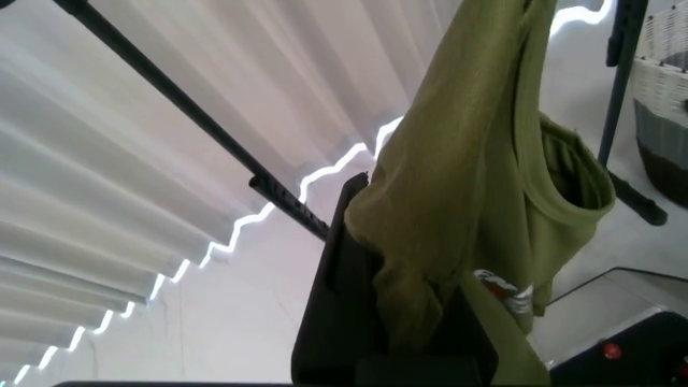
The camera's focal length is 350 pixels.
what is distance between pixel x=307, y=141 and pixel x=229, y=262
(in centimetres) Approximately 66.5 centimetres.
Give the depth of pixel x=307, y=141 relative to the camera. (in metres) Around 1.452 metres.
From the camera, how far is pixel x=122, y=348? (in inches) 64.7 inches from the camera.
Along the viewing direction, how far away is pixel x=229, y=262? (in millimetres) The depth is 1588 millimetres.
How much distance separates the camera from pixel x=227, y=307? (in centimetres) Looks like 147.7 centimetres.
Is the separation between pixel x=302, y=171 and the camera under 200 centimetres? yes
